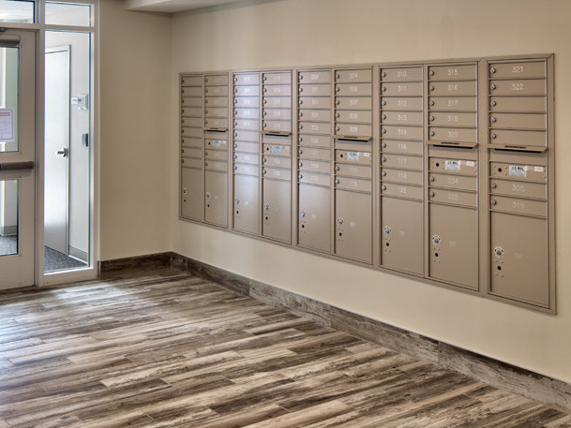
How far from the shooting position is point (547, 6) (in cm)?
388

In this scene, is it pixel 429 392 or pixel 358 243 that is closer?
pixel 429 392

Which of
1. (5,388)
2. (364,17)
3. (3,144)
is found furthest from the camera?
(3,144)

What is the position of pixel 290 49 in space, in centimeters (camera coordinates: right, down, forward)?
(3, -117, 541)

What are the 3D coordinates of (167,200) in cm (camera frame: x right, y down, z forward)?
(-106, -12, 676)

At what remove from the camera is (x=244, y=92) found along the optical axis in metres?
5.85

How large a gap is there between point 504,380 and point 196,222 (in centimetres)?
309

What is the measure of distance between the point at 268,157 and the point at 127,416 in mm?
2554

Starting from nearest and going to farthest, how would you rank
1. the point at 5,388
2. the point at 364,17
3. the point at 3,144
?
the point at 5,388, the point at 364,17, the point at 3,144

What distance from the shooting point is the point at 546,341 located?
402cm

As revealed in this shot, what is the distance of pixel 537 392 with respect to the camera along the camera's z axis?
408cm

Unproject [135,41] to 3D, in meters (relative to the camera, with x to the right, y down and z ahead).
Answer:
(-1.28, -1.48, 6.38)

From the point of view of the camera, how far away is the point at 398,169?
184 inches

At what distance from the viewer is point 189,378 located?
13.7 feet

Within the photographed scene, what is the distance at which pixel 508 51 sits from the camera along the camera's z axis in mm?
4059

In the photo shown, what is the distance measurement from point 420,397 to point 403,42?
2041 millimetres

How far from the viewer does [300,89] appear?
534 centimetres

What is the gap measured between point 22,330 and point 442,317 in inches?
105

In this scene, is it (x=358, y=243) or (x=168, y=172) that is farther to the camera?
(x=168, y=172)

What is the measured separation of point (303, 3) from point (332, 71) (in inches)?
23.3

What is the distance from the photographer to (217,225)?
6.25 metres

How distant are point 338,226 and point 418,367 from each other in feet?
3.58

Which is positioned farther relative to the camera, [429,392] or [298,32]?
[298,32]
